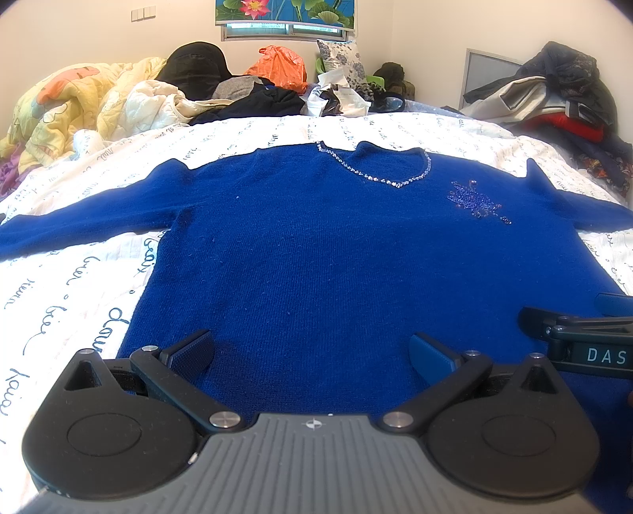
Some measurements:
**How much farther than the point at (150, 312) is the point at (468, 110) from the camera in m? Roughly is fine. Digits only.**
1.49

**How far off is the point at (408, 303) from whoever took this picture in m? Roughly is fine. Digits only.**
0.17

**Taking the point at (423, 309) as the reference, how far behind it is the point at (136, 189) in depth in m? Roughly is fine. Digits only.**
0.14

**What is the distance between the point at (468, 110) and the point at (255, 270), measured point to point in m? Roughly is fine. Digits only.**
2.14

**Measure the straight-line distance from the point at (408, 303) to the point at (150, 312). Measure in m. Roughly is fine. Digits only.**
0.16

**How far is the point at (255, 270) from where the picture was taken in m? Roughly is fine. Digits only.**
0.19

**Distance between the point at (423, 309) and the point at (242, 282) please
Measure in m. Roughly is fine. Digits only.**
0.11

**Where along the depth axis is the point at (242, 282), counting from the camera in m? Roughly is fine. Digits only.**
0.18

